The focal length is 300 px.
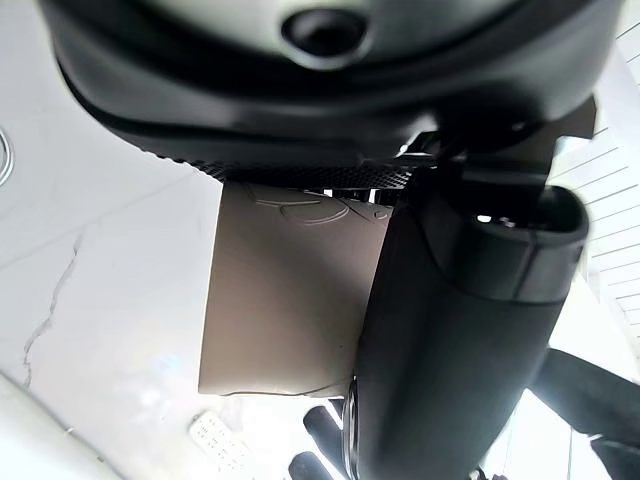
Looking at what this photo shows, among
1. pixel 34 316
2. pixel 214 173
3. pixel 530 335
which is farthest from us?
pixel 34 316

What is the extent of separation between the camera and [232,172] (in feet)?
0.278

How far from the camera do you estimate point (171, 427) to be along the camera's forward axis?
706 millimetres

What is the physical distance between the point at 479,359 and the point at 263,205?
2.92 inches

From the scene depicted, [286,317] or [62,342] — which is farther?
[62,342]

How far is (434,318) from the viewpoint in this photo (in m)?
0.063

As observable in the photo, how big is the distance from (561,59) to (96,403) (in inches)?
34.60

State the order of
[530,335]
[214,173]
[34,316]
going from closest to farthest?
[530,335]
[214,173]
[34,316]

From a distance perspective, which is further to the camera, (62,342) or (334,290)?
(62,342)

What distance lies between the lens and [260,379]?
9.4 cm

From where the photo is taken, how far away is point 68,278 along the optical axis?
0.683m

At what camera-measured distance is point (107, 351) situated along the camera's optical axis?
2.242 feet

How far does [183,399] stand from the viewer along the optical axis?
0.735 metres

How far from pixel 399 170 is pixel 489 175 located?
0.073 feet

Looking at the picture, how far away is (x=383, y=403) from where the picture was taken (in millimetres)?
80

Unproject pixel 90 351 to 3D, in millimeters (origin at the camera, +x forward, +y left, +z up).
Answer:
(666, 533, -216)

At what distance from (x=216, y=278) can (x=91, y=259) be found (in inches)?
32.26

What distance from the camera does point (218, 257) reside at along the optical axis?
3.72 inches

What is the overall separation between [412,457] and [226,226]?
0.084 meters

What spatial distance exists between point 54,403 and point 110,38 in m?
0.841

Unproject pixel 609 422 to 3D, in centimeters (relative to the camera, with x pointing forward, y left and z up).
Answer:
(10.9, -10.1, -6.2)

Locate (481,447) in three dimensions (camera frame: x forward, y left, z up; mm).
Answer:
(75, -37, -48)

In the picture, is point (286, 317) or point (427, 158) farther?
point (286, 317)
